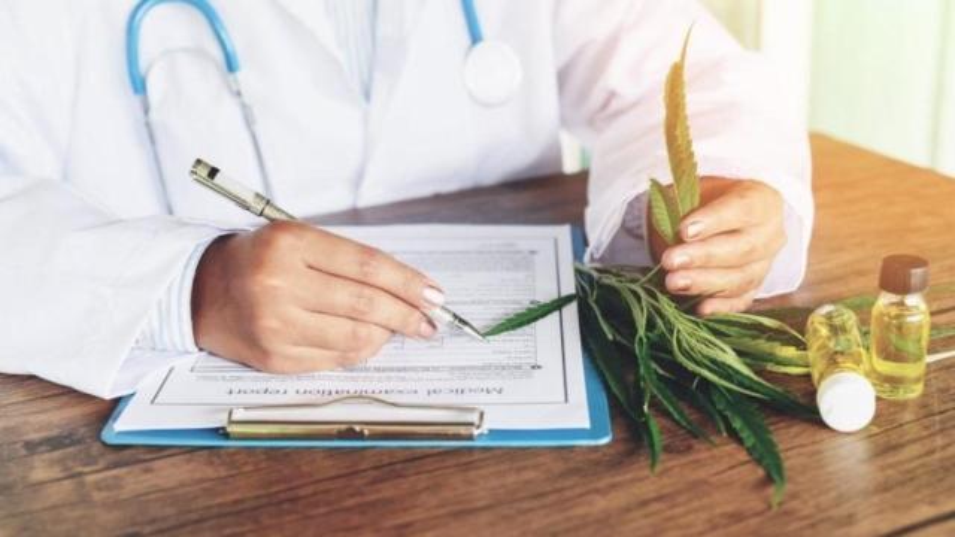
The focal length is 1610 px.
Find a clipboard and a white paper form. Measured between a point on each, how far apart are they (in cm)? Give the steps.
Clipboard: at (378, 428), depth ≈ 67.7 cm
White paper form: at (434, 364), depth ≈ 73.3 cm
Difference in the image plane ≈ 3.2 cm
Depth difference = 73.3 - 67.7 = 5.6 cm
Total distance = sqrt(difference in the image plane^2 + depth difference^2) = sqrt(3.2^2 + 5.6^2) = 6.4 cm
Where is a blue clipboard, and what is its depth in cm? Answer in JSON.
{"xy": [481, 442], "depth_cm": 67.6}
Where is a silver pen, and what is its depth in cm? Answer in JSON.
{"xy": [276, 212], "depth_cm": 76.9}
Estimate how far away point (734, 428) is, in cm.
68.1
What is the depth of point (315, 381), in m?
0.723
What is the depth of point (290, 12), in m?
0.955
